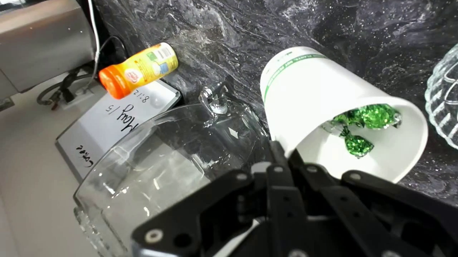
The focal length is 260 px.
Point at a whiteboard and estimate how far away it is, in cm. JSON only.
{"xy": [103, 125], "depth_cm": 78.9}
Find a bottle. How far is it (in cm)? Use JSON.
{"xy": [143, 69], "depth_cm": 59.6}
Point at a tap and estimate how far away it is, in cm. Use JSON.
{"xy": [216, 104], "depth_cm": 49.3}
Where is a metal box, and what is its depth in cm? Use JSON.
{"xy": [46, 46], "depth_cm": 85.1}
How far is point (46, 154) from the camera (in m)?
0.838
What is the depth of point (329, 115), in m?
0.138
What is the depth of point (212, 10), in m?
0.443
